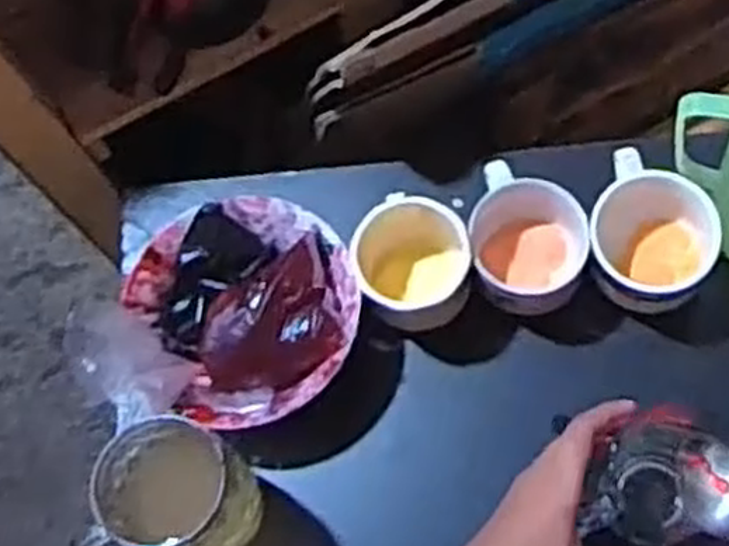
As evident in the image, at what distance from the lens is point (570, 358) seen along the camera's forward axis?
740mm

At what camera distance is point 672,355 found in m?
0.733

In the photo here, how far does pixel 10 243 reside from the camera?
170.7 centimetres

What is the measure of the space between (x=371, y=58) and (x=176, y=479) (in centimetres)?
30.0

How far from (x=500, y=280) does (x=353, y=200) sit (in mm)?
128

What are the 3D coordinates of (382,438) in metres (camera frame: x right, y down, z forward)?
(0.014, 0.114, 0.746)

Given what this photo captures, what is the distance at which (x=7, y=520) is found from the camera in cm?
154.5

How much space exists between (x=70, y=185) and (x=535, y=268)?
0.385 meters

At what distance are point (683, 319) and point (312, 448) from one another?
27.5 cm

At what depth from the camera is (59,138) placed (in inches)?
34.06

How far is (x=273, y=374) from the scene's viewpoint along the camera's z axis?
2.387 ft

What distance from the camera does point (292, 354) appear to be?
2.371 ft

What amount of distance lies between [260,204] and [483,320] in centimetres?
17.4

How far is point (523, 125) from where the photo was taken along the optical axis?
930mm

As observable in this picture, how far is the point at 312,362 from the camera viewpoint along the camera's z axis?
725mm

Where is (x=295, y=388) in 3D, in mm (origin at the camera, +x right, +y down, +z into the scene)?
(-43, 75, 712)

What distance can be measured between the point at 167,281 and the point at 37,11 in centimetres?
39.8

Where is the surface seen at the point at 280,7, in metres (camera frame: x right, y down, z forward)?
(-0.068, -0.221, 0.901)
